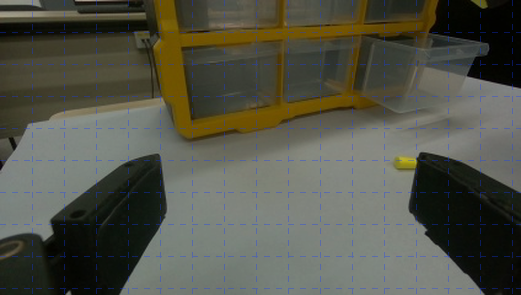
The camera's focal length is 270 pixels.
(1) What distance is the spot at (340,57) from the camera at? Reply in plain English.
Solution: 36.9 centimeters.
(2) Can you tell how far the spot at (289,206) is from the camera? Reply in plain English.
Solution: I'd estimate 22.3 centimeters.
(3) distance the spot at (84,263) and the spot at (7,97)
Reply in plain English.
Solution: About 154.6 centimeters, straight-line.
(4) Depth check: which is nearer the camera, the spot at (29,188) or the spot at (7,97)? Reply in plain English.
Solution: Looks like the spot at (29,188).
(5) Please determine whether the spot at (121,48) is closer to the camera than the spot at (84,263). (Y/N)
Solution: N
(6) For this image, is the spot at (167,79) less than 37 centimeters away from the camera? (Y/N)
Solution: Y
